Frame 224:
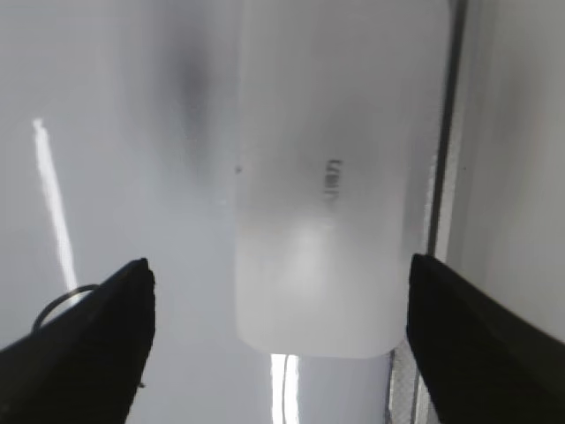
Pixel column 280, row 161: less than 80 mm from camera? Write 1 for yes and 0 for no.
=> 0
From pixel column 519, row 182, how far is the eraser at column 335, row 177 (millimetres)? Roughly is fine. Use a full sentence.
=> A straight line from pixel column 519, row 182 to the eraser at column 335, row 177 would be 83 mm long.
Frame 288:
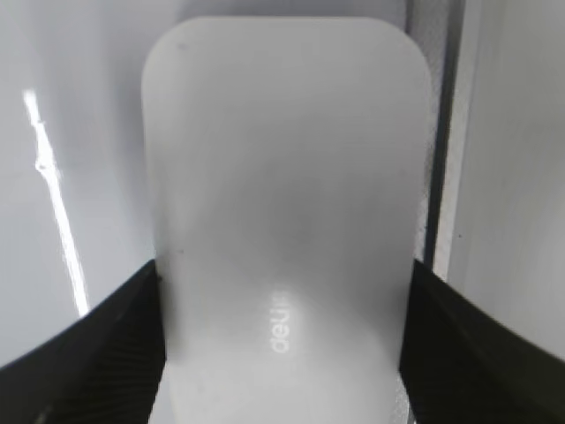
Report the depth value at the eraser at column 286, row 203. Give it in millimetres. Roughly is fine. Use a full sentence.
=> In camera coordinates, the eraser at column 286, row 203 has a depth of 95 mm.
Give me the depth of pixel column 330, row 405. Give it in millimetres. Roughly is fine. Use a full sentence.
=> From where the picture was taken, pixel column 330, row 405 is about 112 mm away.
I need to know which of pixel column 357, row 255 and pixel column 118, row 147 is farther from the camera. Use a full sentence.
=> From the camera's viewpoint, the farther of pixel column 357, row 255 and pixel column 118, row 147 is pixel column 118, row 147.
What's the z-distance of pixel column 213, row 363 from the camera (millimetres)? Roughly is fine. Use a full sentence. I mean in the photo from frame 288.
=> From the lens, pixel column 213, row 363 is about 109 mm away.
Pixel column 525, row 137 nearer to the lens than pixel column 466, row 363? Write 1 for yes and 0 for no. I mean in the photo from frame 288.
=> 0
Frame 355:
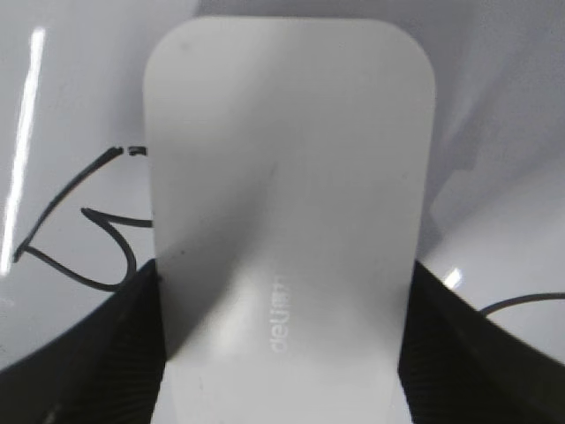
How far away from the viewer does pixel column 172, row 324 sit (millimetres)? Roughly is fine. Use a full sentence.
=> The estimated depth of pixel column 172, row 324 from the camera is 109 mm.
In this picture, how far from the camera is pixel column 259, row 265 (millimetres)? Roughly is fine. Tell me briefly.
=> The depth of pixel column 259, row 265 is 107 mm.
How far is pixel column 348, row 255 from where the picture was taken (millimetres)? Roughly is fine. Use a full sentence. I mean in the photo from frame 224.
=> In camera coordinates, pixel column 348, row 255 has a depth of 158 mm.
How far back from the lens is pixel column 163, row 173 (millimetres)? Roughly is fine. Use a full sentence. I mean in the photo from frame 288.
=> Seen from the camera, pixel column 163, row 173 lies at a depth of 94 mm.
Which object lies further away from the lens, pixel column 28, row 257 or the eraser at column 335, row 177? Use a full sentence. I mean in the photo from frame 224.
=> In terms of distance to the camera, between pixel column 28, row 257 and the eraser at column 335, row 177 the larger belongs to pixel column 28, row 257.
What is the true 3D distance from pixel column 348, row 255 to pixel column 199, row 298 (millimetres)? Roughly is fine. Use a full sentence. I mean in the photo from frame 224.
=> The direct distance between pixel column 348, row 255 and pixel column 199, row 298 works out to 80 mm.
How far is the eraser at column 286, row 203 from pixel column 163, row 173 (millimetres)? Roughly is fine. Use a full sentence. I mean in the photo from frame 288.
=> Going straight from the eraser at column 286, row 203 to pixel column 163, row 173 covers 28 mm.
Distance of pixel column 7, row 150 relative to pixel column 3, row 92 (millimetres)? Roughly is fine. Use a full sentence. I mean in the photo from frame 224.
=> Taking depth into account, pixel column 3, row 92 and pixel column 7, row 150 are 25 mm apart.
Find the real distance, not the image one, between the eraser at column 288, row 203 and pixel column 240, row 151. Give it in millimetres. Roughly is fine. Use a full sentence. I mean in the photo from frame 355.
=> Measured in 3D, the distance from the eraser at column 288, row 203 to pixel column 240, row 151 is 16 mm.
